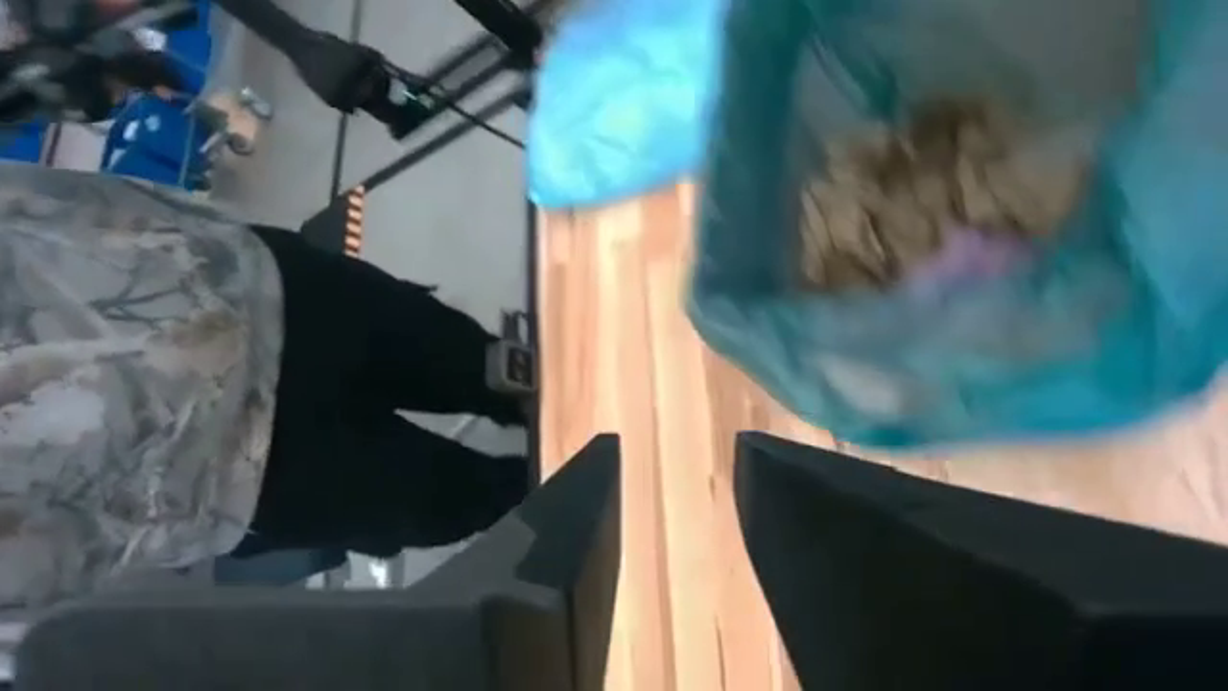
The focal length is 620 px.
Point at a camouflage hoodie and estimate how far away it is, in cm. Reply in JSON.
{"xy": [139, 279], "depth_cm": 65.2}
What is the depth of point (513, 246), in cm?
195.1
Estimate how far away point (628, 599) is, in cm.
52.5
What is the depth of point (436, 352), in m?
0.98
